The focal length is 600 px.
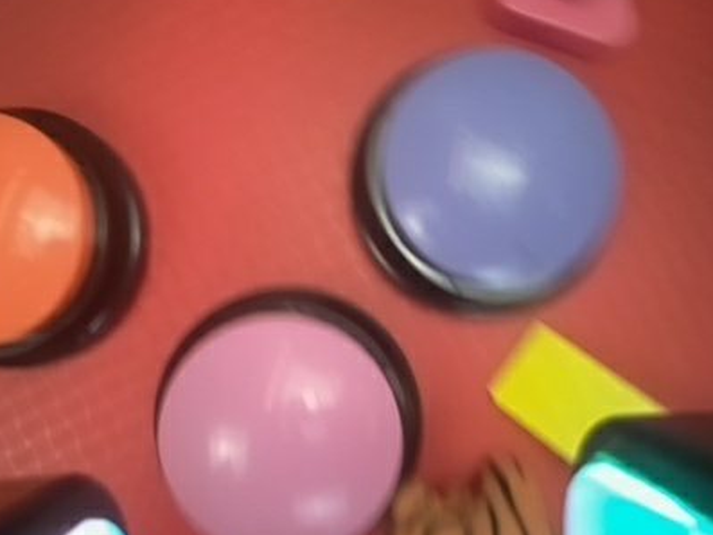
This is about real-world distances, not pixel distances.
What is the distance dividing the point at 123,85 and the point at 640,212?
200mm

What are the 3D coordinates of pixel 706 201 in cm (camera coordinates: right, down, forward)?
(13.3, -2.5, 22.1)

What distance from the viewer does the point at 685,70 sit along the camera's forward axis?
22.6 cm

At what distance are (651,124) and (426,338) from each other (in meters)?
0.118

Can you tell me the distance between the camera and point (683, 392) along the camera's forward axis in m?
0.213

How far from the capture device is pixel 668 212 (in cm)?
22.0

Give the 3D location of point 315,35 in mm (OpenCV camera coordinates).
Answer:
(-16, -88, 227)

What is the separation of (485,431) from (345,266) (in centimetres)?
7.9

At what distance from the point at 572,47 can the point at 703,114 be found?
2.25 inches

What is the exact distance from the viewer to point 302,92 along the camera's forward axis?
0.738 feet

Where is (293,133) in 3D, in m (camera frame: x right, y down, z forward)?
(-0.024, -0.050, 0.224)

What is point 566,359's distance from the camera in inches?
8.27

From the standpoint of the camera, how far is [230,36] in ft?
0.742

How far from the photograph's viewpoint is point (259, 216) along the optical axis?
0.220 m

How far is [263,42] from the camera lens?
0.743ft

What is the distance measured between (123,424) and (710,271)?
227 millimetres

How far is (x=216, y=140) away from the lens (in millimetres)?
222

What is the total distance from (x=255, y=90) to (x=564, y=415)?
164 millimetres
